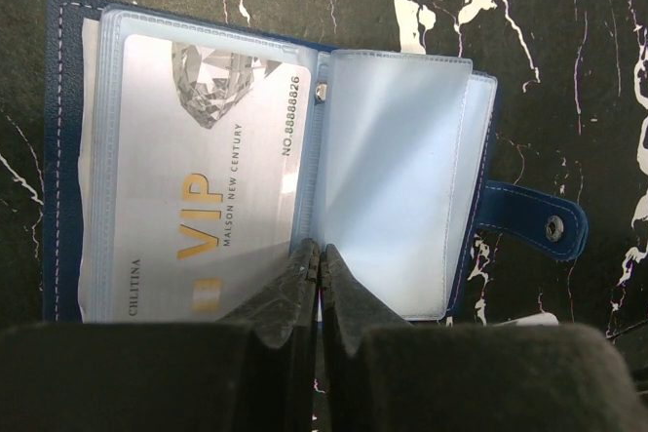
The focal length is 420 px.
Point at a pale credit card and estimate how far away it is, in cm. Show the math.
Location: (212, 102)
Opposite edges: (116, 177), (295, 187)
Size in pixels = sqrt((295 - 116)**2 + (187 - 177)**2) = 179 px
Physical size ~ 5.6 cm
Distance = focal length * physical size / size in pixels = 420 * 5.6 / 179 = 13.1 cm
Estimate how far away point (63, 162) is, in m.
0.123
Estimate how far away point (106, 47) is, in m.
0.121
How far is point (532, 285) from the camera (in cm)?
21.4
